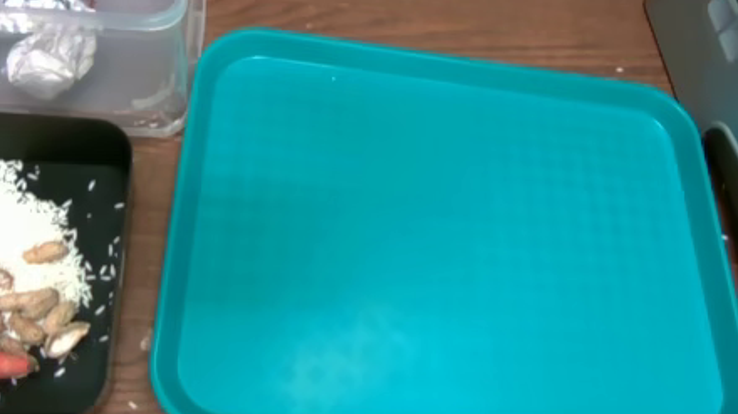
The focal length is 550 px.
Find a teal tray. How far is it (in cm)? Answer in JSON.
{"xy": [446, 280], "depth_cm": 38.5}
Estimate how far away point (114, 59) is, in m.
0.313
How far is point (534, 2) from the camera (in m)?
0.496
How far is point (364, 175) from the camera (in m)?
0.402
